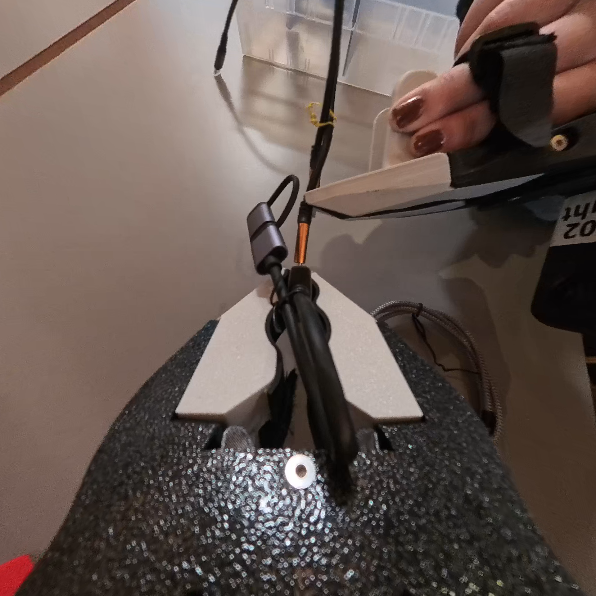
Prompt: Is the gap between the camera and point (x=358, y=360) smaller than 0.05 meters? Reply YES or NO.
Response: NO.

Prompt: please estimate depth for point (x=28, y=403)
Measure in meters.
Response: 0.152 meters.

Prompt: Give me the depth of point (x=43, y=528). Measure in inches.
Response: 5.1 inches.

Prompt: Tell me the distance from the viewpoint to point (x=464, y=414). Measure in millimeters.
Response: 64 millimeters.

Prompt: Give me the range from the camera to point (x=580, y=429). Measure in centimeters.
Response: 17.5 centimeters.

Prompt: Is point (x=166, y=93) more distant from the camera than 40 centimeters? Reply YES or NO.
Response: NO.

